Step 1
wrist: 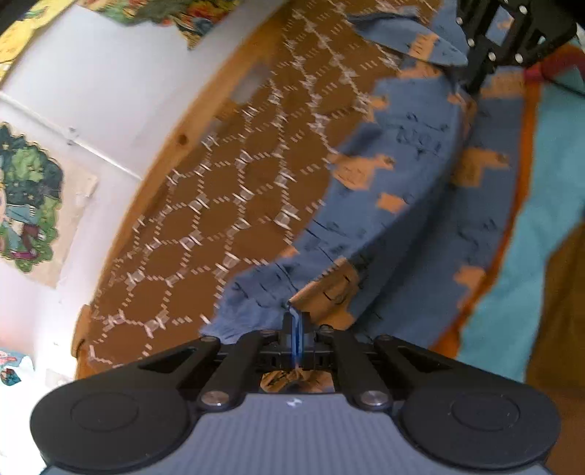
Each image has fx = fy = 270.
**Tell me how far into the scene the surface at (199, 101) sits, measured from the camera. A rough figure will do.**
It's 45 cm away.

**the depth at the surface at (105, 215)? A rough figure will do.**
45 cm from the camera.

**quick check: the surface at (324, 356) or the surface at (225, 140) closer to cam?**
Looks like the surface at (324, 356).

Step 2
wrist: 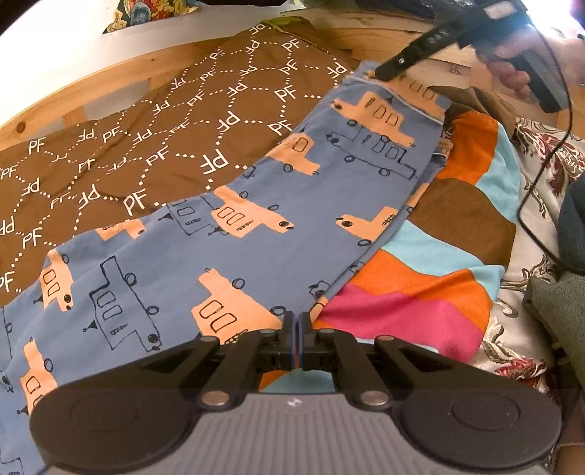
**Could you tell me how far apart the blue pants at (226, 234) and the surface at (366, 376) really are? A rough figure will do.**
About 19 cm, straight-line.

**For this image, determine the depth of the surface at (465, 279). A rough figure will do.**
16 cm.

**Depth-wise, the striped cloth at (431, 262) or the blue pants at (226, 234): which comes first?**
The striped cloth is nearer the lens.

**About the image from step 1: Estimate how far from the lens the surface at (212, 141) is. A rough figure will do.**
Estimated at 46 cm.

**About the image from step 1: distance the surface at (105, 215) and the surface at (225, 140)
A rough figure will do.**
My estimate is 29 cm.

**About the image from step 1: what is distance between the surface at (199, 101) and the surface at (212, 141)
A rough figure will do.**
It comes to 9 cm.

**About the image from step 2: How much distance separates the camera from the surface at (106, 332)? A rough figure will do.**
The surface at (106, 332) sits about 16 cm away.

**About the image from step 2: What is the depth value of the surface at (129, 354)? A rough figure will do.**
The camera is 15 cm from the surface at (129, 354).

